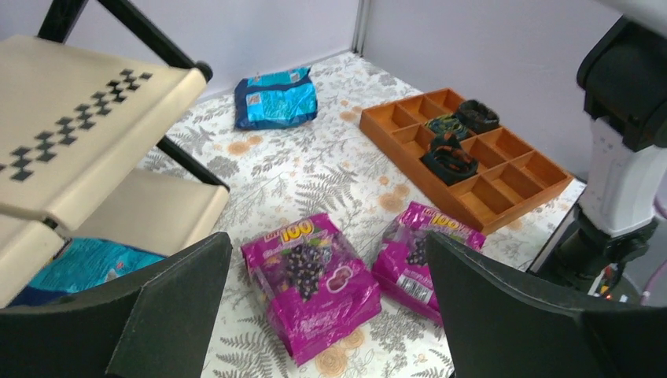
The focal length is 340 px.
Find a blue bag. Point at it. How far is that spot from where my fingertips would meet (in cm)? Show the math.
Where the fingertips would meet: pixel (330, 235), depth ≈ 14.9 cm
Blue bag: pixel (274, 96), depth ≈ 72.1 cm
Forward = object depth − fingertip depth = 72.1 − 14.9 = 57.2 cm
Right of the fingertips ≈ -12.8 cm
Down from the fingertips ≈ -22.4 cm
Total distance = √(forward² + right² + down²) = √(57.2² + (-12.8)² + (-22.4)²) = 62.7 cm
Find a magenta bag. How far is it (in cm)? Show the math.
Location: (313, 279)
Edges: (277, 230), (344, 336)
Size in pixels = √((344 − 277)² + (336 − 230)²) = 125 px
Physical size ≈ 16.0 cm
Distance = focal length × physical size / size in pixels = 340 × 16.0 / 125 = 43.5 cm
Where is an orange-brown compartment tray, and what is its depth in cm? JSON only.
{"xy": [517, 180], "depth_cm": 64.8}
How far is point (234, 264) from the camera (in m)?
0.492
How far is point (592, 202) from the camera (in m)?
0.436
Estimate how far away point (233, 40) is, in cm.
76.0
